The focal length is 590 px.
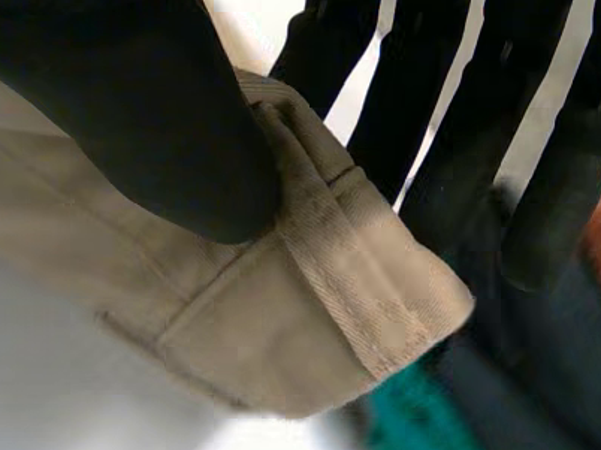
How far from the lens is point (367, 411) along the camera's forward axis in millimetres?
304

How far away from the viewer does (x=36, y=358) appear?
0.668ft

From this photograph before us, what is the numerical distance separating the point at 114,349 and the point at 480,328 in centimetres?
14.5

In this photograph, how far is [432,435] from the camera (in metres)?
0.24

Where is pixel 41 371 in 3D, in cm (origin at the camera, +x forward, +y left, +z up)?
(20.3, 8.7, -5.0)

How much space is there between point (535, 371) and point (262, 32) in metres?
0.32

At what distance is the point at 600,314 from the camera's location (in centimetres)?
22.4

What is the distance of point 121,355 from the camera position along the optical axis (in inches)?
8.97

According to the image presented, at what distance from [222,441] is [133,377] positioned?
4.8 centimetres

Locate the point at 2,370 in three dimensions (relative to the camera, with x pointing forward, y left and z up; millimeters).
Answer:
(193, 95, -47)

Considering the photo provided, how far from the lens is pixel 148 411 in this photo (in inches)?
8.91

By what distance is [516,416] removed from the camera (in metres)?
0.23

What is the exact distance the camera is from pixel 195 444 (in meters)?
0.23

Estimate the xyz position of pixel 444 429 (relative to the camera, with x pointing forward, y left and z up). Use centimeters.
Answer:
(24.1, -6.1, -8.7)

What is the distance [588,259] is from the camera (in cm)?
23.7
